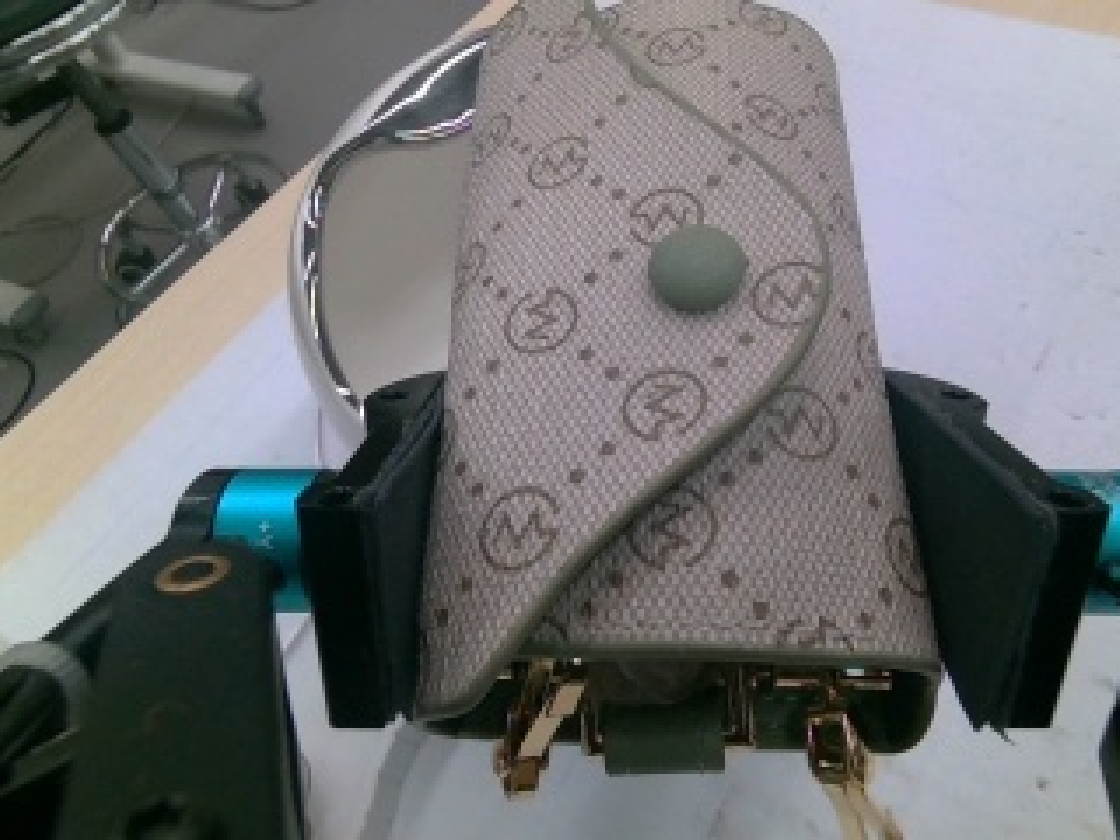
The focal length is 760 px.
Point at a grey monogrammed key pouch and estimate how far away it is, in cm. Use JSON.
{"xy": [673, 523], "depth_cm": 6.9}
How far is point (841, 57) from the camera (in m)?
0.340
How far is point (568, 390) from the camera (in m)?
0.074
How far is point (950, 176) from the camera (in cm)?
29.4
